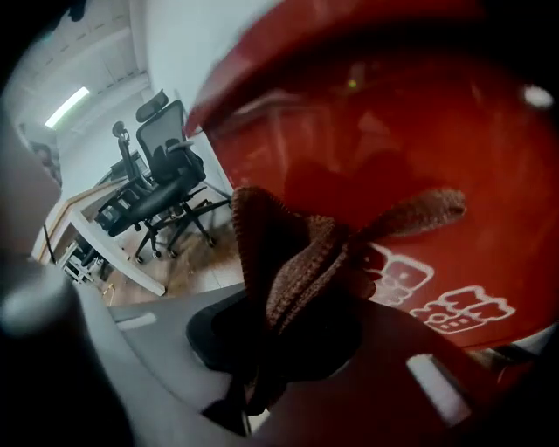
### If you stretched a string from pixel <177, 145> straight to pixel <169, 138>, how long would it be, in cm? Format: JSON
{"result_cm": 39.5}

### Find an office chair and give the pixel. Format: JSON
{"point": [162, 175]}

